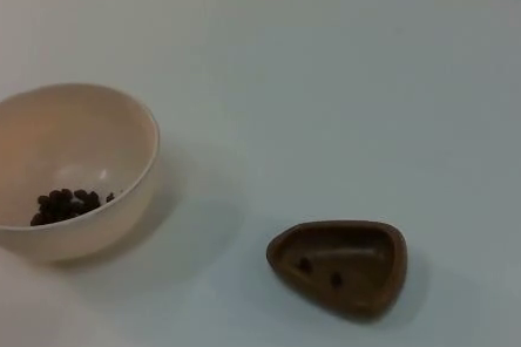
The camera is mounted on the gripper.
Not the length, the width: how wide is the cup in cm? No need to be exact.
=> 9 cm.
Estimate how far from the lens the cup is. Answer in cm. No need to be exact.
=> 49 cm.
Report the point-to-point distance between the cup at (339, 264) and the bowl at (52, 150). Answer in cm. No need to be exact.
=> 24 cm.
